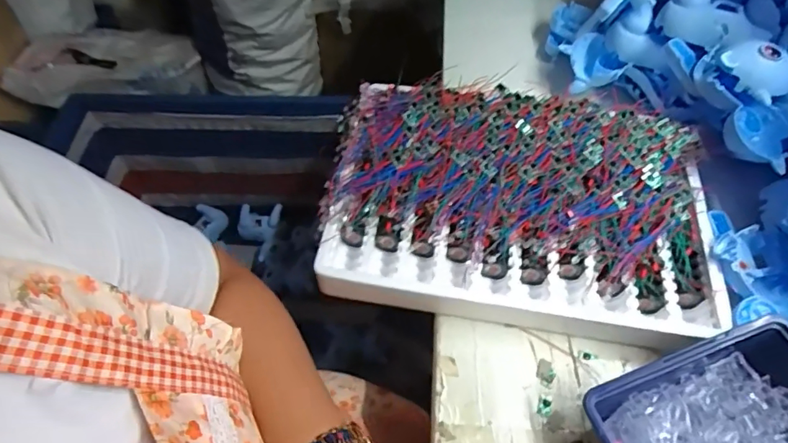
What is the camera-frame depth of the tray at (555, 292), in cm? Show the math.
Edges: (321, 211), (723, 277)
Real span across the line of sight ≈ 38.8 cm
Apparent span = √((723 - 321)² + (277 - 211)²) = 407 px
Focal length ≈ 480 px
Depth = focal length × real span / apparent span = 480 × 38.8 / 407 = 45.8 cm
